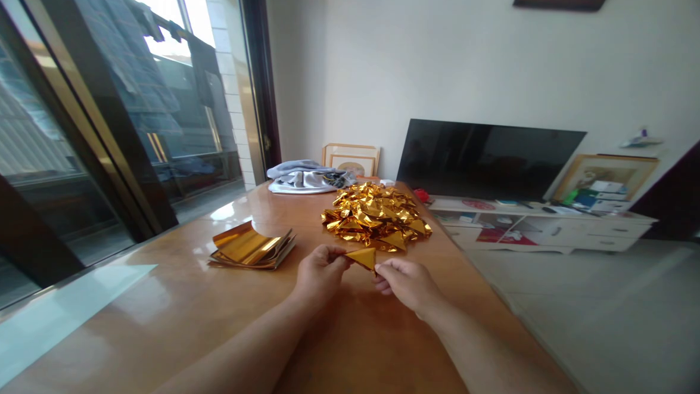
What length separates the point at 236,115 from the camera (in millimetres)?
1328

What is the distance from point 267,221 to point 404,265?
1698mm

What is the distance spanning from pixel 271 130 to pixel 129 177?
90.2cm

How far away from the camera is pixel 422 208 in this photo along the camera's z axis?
0.789 metres

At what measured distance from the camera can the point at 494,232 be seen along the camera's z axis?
1.998 meters

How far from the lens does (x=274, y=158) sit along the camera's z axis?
1.483m

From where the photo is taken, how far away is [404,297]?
26.8cm

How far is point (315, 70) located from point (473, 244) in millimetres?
2128

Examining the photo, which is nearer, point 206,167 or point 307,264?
point 307,264

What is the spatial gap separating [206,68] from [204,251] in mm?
2633

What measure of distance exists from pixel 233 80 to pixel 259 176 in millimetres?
791

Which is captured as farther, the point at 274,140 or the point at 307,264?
the point at 274,140

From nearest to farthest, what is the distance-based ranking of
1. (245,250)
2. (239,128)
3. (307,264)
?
(307,264), (245,250), (239,128)

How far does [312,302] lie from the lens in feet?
0.859

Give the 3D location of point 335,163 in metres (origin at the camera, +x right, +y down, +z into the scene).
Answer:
(-0.120, -0.394, 1.682)

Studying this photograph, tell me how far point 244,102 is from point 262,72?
25.0 centimetres

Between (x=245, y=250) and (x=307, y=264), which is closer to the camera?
(x=307, y=264)

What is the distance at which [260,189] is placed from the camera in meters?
1.612

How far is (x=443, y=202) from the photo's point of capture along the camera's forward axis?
149.8cm

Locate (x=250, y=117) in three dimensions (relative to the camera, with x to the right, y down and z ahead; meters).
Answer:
(-0.635, -0.686, 1.264)

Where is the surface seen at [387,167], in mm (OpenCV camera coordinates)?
(324, -323, 1575)

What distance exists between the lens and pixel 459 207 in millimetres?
1431

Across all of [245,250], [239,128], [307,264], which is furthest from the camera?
[239,128]
